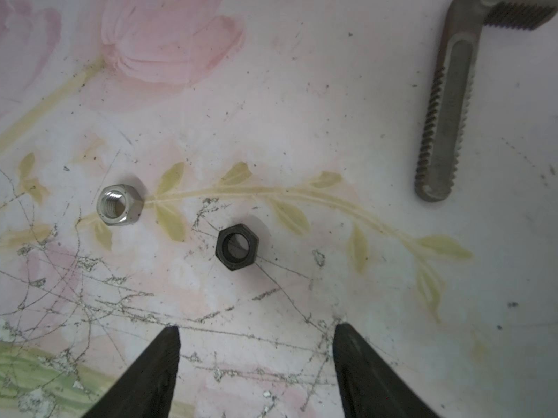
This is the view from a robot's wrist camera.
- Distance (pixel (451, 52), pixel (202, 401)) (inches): 9.5
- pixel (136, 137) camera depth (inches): 6.1
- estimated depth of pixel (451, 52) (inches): 5.7
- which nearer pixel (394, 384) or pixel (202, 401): pixel (394, 384)
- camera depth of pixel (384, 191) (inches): 5.9
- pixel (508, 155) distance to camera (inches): 5.9
